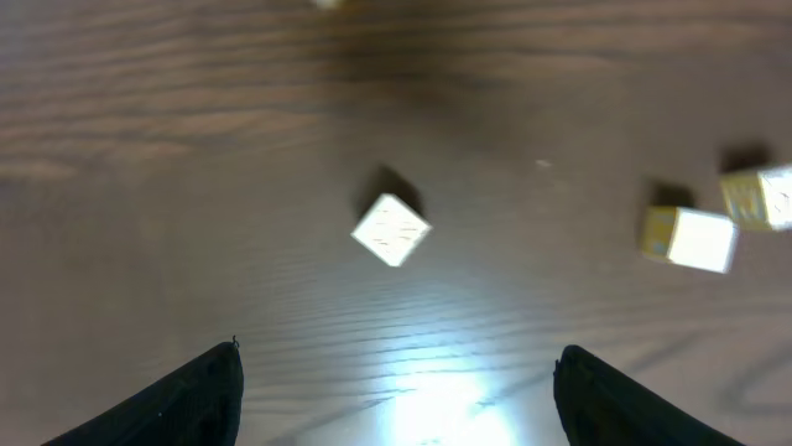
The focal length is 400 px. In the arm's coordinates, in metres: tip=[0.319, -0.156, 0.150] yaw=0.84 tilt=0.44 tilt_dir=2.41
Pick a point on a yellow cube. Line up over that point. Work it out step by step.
Yellow cube: at (757, 190)
Going straight down, the gripper lands at: (396, 272)
Error right in the image: about 0.200 m
Error up in the image: about 0.052 m
Image right, in the arm's axes = (cos(yaw), sin(yaw)) = (cos(0.84), sin(0.84)) = (0.667, 0.745)
Image up, in the arm's axes = (-sin(yaw), cos(yaw)) = (-0.745, 0.667)
Move = error right * image right + error up * image up = 0.200 * (0.667, 0.745) + 0.052 * (-0.745, 0.667) = (0.095, 0.184) m
New position = tip + move = (0.319, -0.156) + (0.095, 0.184) = (0.414, 0.028) m
Length of the move = sqrt(0.095^2 + 0.184^2) = 0.207 m
Lined up to begin with (within 0.02 m)? 0.207 >= 0.02, so no
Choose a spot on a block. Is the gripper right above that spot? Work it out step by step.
Block: at (391, 229)
Going straight down, the gripper lands at: (396, 272)
Error right in the image: about -0.003 m
Error up in the image: about 0.027 m
Image right, in the arm's axes = (cos(yaw), sin(yaw)) = (cos(0.84), sin(0.84)) = (0.667, 0.745)
Image up, in the arm's axes = (-sin(yaw), cos(yaw)) = (-0.745, 0.667)
Move = error right * image right + error up * image up = -0.003 * (0.667, 0.745) + 0.027 * (-0.745, 0.667) = (-0.022, 0.016) m
New position = tip + move = (0.319, -0.156) + (-0.022, 0.016) = (0.297, -0.140) m
Length of the move = sqrt((-0.022)^2 + 0.016^2) = 0.027 m
Lined up (within 0.02 m)? 0.027 >= 0.02, so no
